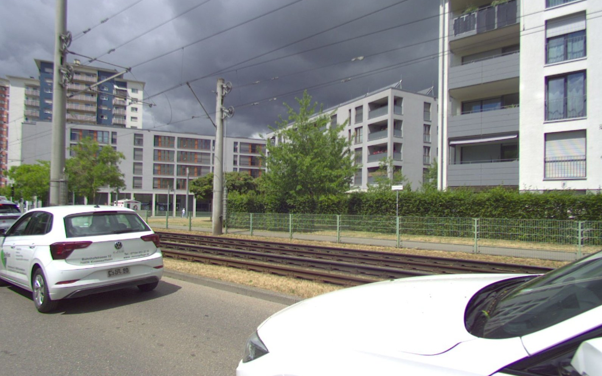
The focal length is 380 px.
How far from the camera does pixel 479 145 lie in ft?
75.7

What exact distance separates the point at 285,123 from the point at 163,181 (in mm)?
60191

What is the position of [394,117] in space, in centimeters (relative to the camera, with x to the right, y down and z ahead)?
(1135, -833, 4683)

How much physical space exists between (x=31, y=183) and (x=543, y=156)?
59.9m

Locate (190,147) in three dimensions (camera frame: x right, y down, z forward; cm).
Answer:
(-2311, -813, 7799)

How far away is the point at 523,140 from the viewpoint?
19.6 metres

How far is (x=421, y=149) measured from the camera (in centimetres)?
4907

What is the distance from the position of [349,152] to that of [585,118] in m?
11.0

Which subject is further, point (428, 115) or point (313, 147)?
point (428, 115)

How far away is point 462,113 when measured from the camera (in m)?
23.9

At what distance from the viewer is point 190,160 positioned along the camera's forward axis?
77.9 meters

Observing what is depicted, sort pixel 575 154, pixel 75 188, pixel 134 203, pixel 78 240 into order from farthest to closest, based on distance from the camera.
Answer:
pixel 134 203
pixel 75 188
pixel 575 154
pixel 78 240

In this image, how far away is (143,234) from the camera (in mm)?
5636

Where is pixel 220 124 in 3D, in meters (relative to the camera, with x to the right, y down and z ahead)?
(-4.21, -3.16, 19.39)

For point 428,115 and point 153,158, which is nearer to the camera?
point 428,115

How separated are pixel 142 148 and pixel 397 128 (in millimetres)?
50705

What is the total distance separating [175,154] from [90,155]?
34.4 metres

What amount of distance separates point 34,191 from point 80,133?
75.1 ft

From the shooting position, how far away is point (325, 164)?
1926 cm

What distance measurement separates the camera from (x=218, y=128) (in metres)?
19.3

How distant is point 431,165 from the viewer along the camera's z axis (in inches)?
1965

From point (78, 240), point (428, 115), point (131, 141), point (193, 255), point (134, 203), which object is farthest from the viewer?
point (131, 141)

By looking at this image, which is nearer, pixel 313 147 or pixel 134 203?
pixel 313 147
